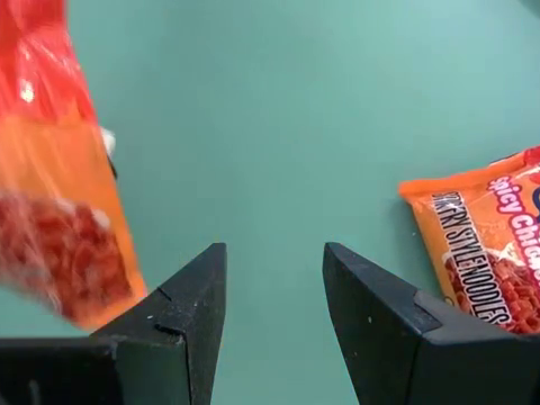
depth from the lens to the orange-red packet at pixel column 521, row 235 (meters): 0.18
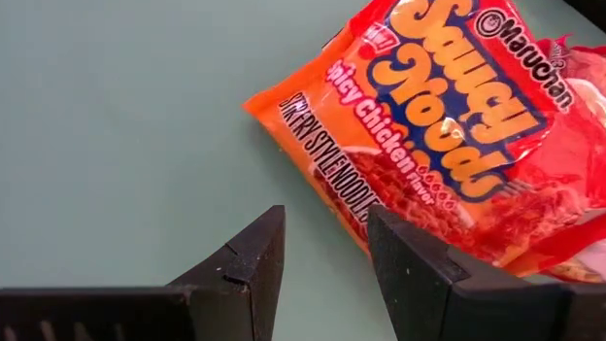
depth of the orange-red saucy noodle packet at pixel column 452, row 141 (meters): 0.13
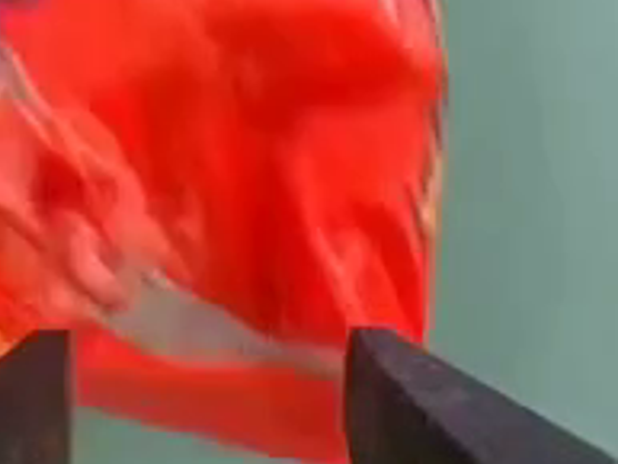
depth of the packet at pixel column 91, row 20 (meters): 0.12
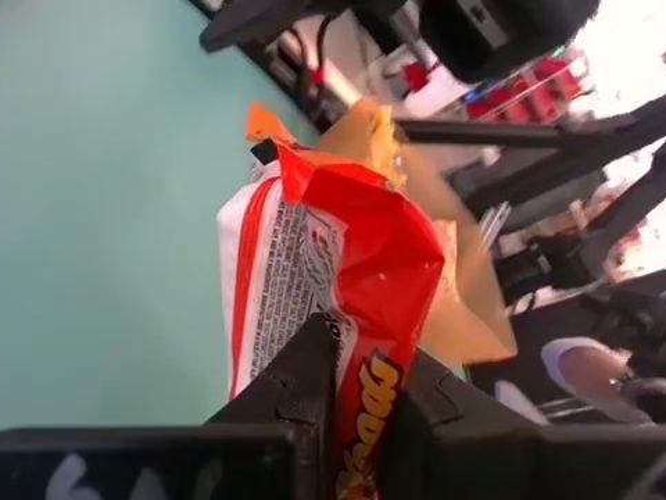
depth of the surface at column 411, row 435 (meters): 0.06
